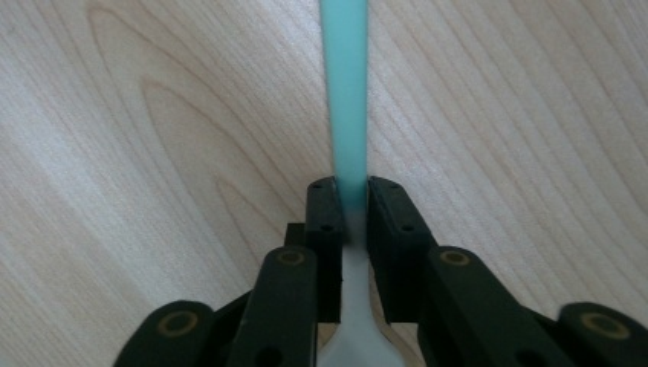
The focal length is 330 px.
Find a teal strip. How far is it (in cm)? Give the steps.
Location: (344, 81)
Endpoints: (329, 106), (366, 106)
Span in pixels = 366 - 329 = 37 px
True span ≈ 1.2 cm
Distance = focal length * true span / span in pixels = 330 * 1.2 / 37 = 10.7 cm
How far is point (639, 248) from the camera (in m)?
0.11
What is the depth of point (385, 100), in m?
0.11
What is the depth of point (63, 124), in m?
0.11
